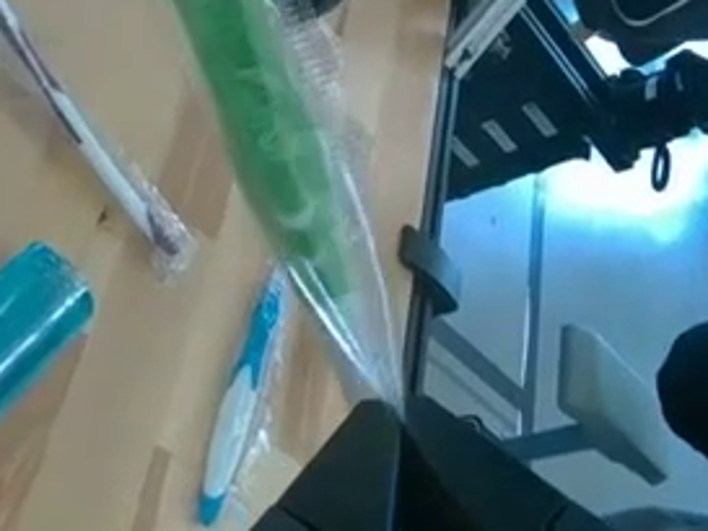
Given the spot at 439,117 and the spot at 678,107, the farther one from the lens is the spot at 678,107.
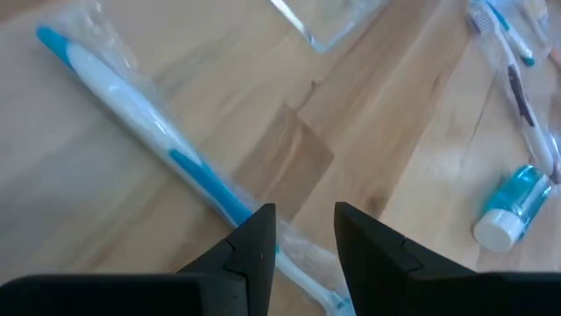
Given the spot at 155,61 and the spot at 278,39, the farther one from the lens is the spot at 278,39.
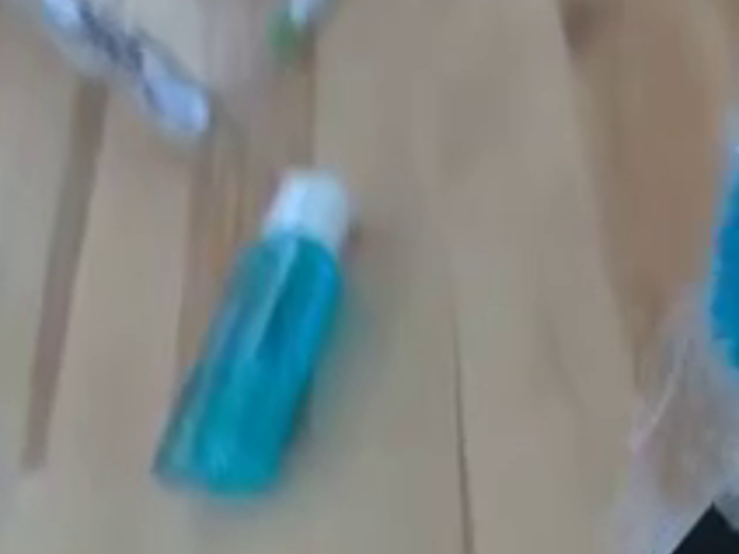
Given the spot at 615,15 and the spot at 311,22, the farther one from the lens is the spot at 311,22.
